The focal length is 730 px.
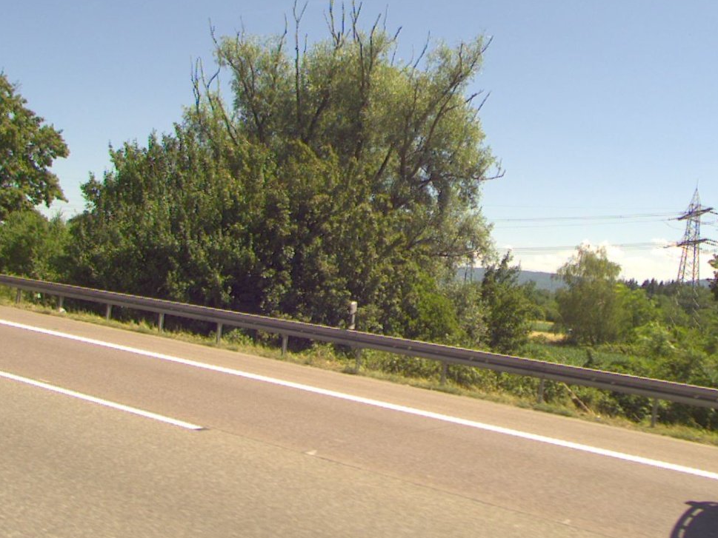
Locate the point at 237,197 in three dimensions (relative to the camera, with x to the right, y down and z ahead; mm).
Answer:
(-3434, -1921, 20919)

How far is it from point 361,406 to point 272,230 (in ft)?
35.8

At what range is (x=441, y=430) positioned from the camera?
916 centimetres

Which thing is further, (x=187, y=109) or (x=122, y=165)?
(x=187, y=109)

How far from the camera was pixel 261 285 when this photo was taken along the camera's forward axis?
1996 centimetres

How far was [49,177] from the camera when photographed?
36472mm

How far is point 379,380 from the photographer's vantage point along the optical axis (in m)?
14.0

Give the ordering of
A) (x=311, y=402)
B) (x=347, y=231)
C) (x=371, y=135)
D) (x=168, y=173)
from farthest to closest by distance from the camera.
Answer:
(x=371, y=135)
(x=168, y=173)
(x=347, y=231)
(x=311, y=402)

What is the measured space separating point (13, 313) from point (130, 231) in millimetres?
5419

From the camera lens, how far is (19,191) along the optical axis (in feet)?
114

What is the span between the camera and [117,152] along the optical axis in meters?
25.8

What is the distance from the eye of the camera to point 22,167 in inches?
1373

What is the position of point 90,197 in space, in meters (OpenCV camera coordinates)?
(-9.24, -2.36, 25.61)

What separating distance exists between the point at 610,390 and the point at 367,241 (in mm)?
9623

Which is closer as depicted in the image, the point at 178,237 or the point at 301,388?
the point at 301,388

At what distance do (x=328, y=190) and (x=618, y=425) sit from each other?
11657 millimetres

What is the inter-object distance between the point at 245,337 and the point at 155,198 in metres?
5.83

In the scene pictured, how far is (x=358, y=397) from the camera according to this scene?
1133cm

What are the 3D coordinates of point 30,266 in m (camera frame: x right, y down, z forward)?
(-12.38, -0.07, 28.02)

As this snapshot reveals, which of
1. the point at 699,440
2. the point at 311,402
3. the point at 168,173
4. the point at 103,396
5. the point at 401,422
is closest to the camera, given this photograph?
the point at 103,396

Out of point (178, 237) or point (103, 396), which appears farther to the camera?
point (178, 237)

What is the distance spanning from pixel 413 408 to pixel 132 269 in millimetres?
13504

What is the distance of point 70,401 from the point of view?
7996 mm
